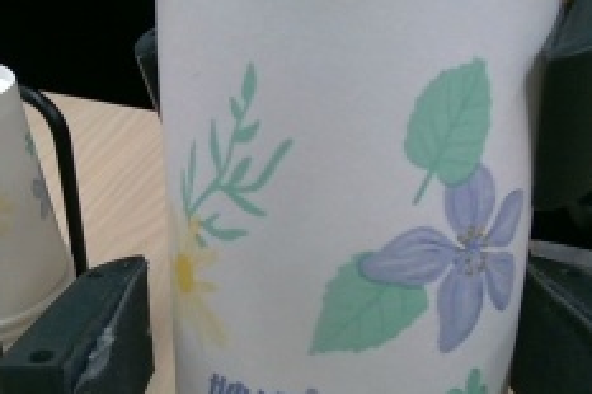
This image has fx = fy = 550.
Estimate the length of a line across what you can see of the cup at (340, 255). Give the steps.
Actual span: about 5.0 cm
Edges: (174, 255), (527, 255)
Apparent span = 527 - 174 = 353 px
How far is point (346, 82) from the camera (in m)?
0.071
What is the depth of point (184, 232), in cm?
7.7
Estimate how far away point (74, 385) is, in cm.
6.9
